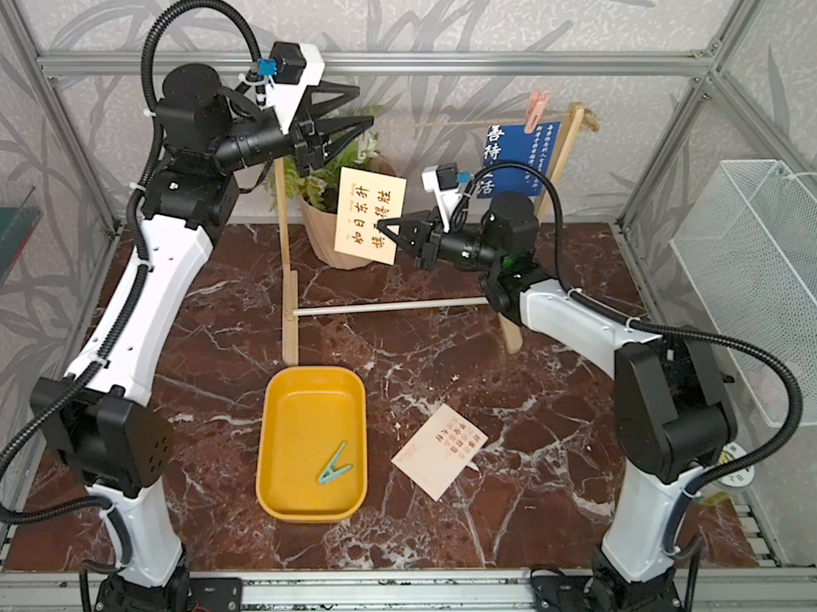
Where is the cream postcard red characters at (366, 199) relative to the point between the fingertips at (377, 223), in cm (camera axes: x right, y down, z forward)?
-1.7, -3.6, -0.9
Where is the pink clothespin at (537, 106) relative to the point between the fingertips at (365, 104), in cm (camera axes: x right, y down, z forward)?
22.8, -2.1, 7.7
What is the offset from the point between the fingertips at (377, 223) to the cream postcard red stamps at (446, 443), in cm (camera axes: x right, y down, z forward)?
11.8, 35.9, 7.3
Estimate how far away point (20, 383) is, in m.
0.941
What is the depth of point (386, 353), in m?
1.012
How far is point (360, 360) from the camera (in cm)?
100.5
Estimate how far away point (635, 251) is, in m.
1.232
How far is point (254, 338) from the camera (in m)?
1.036
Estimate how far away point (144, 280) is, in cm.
50.8
